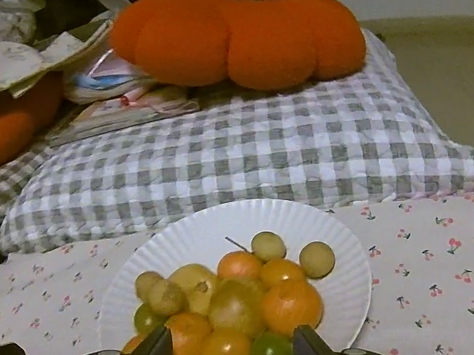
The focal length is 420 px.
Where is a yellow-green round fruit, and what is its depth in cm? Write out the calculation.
Location: (317, 258)
Edge pixels: (307, 244), (327, 274)
Size in the image = √((327 − 307)² + (274 − 244)²) = 36 px
Real size ≈ 2.7 cm
Distance = focal length × real size / size in the image = 420 × 2.7 / 36 = 31.5 cm
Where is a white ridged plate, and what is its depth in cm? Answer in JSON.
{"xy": [196, 238], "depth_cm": 37.6}
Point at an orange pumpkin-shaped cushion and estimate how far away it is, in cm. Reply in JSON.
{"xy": [258, 32], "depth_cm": 44.9}
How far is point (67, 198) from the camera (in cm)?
46.3
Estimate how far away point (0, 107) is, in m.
0.578
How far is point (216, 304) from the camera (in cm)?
28.8
